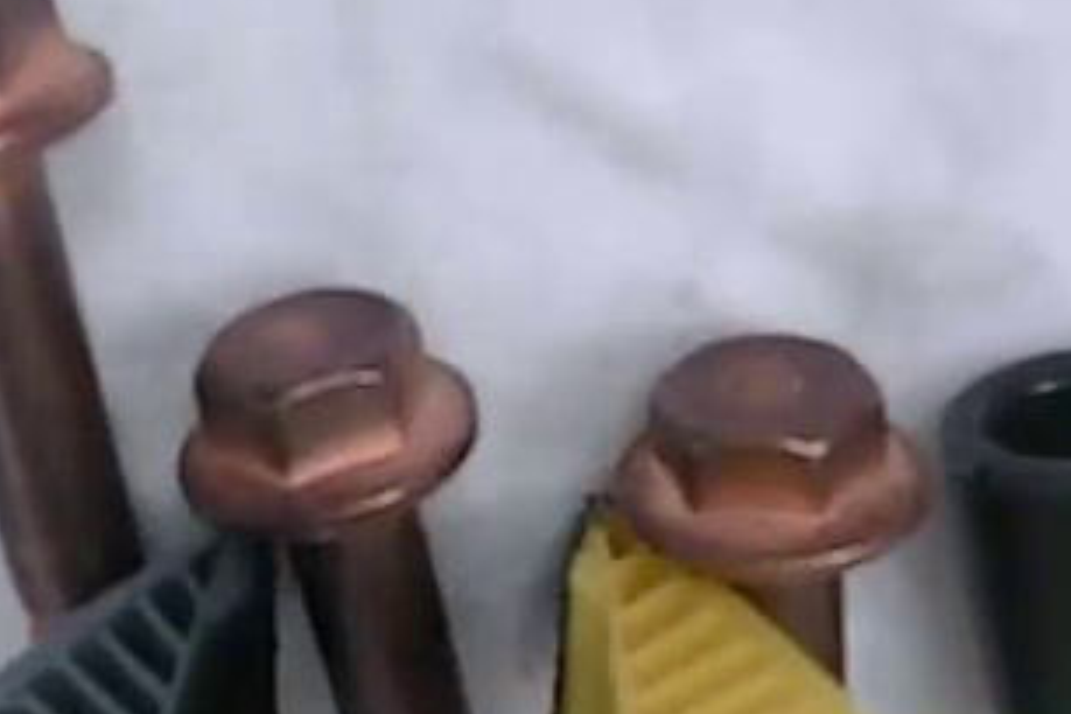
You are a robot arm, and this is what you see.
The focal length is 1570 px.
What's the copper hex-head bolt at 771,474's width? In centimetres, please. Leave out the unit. 1.8
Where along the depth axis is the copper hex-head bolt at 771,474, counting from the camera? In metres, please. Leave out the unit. 0.099
